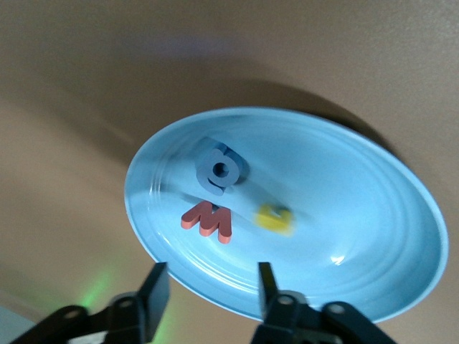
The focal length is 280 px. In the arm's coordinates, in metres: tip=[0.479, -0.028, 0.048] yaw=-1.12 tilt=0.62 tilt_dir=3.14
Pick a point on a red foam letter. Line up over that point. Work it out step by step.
Red foam letter: pixel (219, 220)
Where the gripper would land: (224, 242)
Error right in the image ~ -0.008 m
Error up in the image ~ 0.009 m
Image right, in the arm's axes = (cos(yaw), sin(yaw)) = (cos(-1.12), sin(-1.12)) = (0.436, -0.900)
Image up, in the arm's axes = (-sin(yaw), cos(yaw)) = (0.900, 0.436)
Move = error right * image right + error up * image up = -0.008 * (0.436, -0.900) + 0.009 * (0.900, 0.436) = (0.005, 0.011) m
New position = tip + move = (0.479, -0.028) + (0.005, 0.011) = (0.484, -0.017) m
Distance to move = sqrt(0.005**2 + 0.011**2) = 0.012 m
Lined up before the move (within 0.02 m)? 0.012 < 0.02, so yes
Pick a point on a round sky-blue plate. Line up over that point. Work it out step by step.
Round sky-blue plate: pixel (363, 241)
Where the gripper would land: (224, 242)
Error right in the image ~ 0.086 m
Error up in the image ~ 0.003 m
Image right, in the arm's axes = (cos(yaw), sin(yaw)) = (cos(-1.12), sin(-1.12)) = (0.436, -0.900)
Image up, in the arm's axes = (-sin(yaw), cos(yaw)) = (0.900, 0.436)
Move = error right * image right + error up * image up = 0.086 * (0.436, -0.900) + 0.003 * (0.900, 0.436) = (0.040, -0.076) m
New position = tip + move = (0.479, -0.028) + (0.040, -0.076) = (0.519, -0.104) m
Distance to move = sqrt(0.040**2 + (-0.076)**2) = 0.086 m
Lined up before the move (within 0.02 m)? 0.086 >= 0.02, so no
